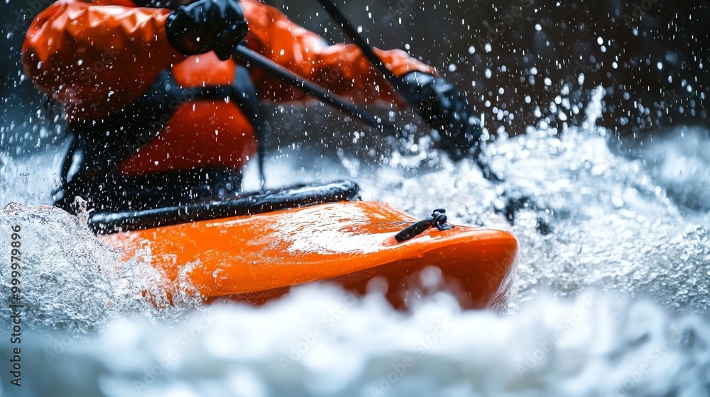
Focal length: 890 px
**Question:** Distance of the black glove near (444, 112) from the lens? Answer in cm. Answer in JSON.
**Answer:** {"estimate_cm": 216}

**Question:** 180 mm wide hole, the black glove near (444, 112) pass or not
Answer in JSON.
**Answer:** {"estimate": true}

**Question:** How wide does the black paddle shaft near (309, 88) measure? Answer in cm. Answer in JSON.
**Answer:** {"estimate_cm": 3}

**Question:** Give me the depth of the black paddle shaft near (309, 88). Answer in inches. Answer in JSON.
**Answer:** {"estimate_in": 82}

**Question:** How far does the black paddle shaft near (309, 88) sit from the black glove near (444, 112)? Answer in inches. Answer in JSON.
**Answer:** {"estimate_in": 13}

